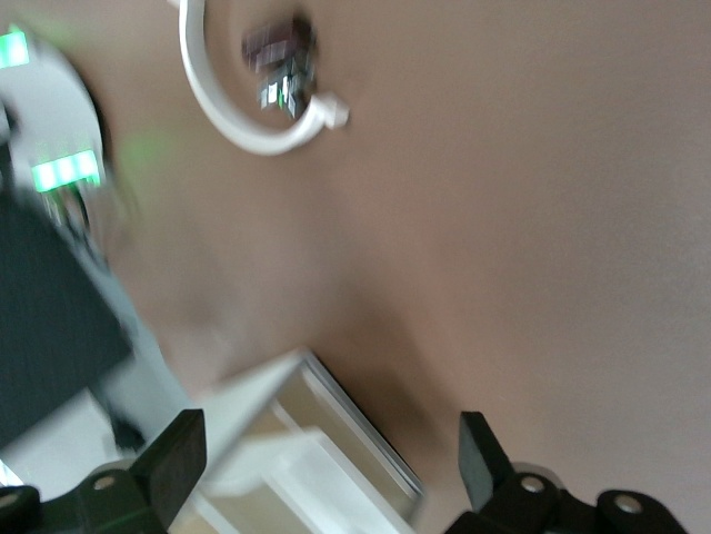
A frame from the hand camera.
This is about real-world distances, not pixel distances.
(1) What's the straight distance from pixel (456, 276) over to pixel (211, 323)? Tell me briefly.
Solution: About 0.437 m.
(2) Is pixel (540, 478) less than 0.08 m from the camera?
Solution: nope
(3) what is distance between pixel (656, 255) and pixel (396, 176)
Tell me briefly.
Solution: Looks like 0.208 m.
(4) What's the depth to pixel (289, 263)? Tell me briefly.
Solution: 0.514 m from the camera.
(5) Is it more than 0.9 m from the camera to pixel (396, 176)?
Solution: nope
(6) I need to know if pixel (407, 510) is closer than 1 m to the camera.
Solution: yep
